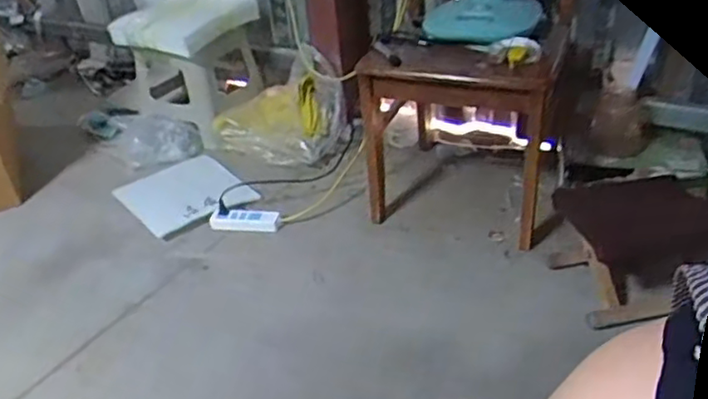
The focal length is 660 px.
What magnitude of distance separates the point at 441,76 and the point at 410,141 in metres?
0.633

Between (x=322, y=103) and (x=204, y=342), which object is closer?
(x=204, y=342)

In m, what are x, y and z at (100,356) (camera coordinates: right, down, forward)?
(-0.533, 0.329, 1.392)

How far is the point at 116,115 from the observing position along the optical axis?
2588 millimetres

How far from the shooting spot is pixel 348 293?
148.8 cm

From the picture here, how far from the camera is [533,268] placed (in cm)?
151.9

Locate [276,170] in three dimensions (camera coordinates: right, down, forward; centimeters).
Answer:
(-23.6, -8.7, 201.3)

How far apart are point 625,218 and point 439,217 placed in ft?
1.801

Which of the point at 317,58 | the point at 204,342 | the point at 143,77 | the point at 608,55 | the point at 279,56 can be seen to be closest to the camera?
the point at 204,342

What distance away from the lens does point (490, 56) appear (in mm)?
1358

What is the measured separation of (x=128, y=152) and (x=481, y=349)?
132.7cm

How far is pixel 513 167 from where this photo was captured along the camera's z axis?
187.8 centimetres

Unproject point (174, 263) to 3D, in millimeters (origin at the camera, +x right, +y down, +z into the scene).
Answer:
(-447, 160, 1649)

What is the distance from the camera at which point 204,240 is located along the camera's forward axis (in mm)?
1734

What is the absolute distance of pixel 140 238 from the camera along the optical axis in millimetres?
1719

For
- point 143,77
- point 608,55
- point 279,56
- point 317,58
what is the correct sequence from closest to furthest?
point 608,55, point 317,58, point 279,56, point 143,77

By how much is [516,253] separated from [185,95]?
4.420 ft

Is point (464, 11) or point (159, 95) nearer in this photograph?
point (464, 11)

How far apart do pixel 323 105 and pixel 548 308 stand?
104.0cm

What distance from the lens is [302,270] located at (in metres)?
1.631

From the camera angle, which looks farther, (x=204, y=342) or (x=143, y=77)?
(x=143, y=77)

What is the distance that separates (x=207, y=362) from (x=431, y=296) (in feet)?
1.666

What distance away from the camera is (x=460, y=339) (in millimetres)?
1445
